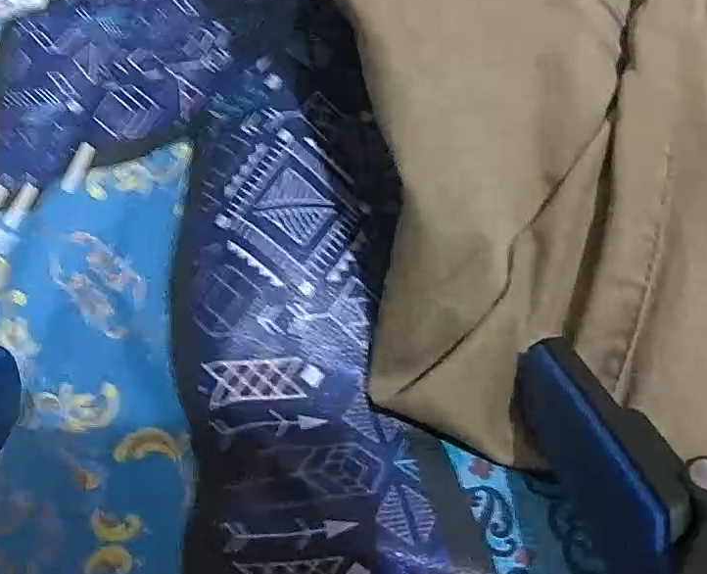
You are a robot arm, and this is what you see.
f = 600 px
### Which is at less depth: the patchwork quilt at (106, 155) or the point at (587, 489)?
The point at (587, 489)

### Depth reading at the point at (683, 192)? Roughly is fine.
Approximately 11 centimeters

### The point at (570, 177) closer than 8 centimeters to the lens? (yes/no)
No

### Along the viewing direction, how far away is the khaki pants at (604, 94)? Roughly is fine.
Approximately 12 centimeters

